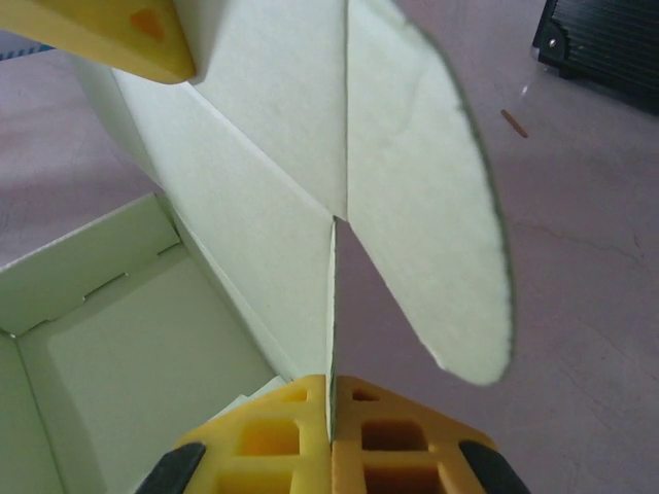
Of the spot at pixel column 631, row 457 and the spot at pixel column 551, row 224, which sits deeper in the scene?
Answer: The spot at pixel column 551, row 224
Of the spot at pixel column 179, row 231 and the spot at pixel column 557, row 329, which sits deeper in the scene?
Answer: The spot at pixel column 179, row 231
Of the spot at pixel column 612, row 230 and the spot at pixel column 465, row 461, which sits deeper in the scene?
Answer: The spot at pixel column 612, row 230
Give the depth of the spot at pixel column 635, row 281 relative to the camera. (Unit: centimetres) Write numbers in words.
Answer: Twenty-two centimetres
